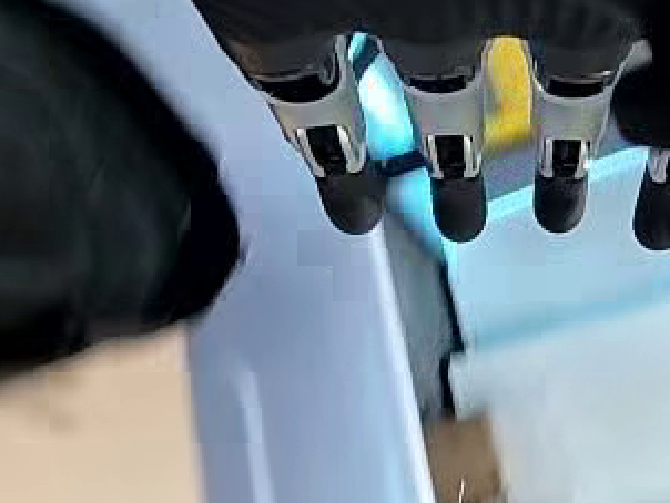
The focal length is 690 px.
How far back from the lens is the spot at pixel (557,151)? about 166 mm
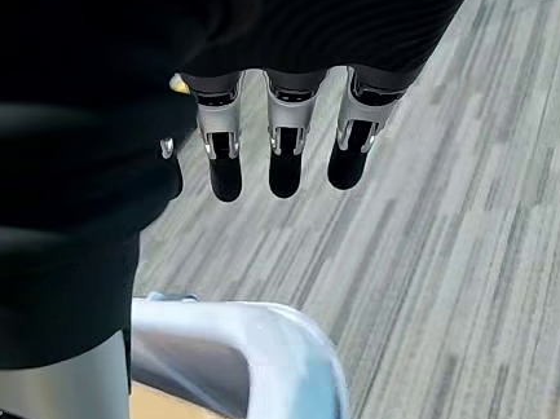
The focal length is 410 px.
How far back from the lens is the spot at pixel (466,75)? about 1011 mm
